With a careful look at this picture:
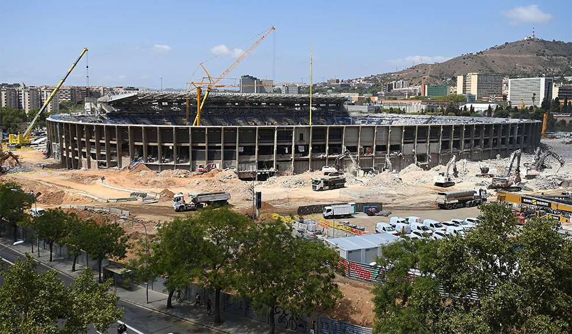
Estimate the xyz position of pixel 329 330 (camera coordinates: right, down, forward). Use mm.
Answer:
(2406, 9027, 30094)

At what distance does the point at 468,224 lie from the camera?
169ft

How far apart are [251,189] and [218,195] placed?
33.9ft

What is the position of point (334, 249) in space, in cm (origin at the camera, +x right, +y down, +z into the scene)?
(323, 543, 3600)

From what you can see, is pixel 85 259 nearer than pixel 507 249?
No

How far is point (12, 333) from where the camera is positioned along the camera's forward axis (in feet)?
62.1

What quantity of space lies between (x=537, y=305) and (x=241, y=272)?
15.8 metres

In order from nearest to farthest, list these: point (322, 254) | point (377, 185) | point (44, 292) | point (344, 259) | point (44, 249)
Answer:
1. point (44, 292)
2. point (322, 254)
3. point (344, 259)
4. point (44, 249)
5. point (377, 185)

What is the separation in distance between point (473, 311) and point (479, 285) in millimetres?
1057

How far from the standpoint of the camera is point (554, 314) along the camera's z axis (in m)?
19.3

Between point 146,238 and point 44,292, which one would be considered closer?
point 44,292

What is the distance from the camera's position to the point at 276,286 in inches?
1153

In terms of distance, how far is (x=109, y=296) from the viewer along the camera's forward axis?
24.3 metres

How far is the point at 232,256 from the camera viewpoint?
104 ft

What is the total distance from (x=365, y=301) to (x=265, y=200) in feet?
118

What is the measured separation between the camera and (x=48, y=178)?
79000 mm

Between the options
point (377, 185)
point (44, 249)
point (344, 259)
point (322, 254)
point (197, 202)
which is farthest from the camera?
point (377, 185)

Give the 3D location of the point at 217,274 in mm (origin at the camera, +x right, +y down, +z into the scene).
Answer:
(-3887, 6104, 30828)

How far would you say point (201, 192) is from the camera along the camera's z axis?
232 feet

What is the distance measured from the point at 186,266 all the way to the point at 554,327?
19766 mm

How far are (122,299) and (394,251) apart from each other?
61.4 ft

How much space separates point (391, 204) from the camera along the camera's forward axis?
2606 inches

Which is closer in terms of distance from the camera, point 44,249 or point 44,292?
point 44,292
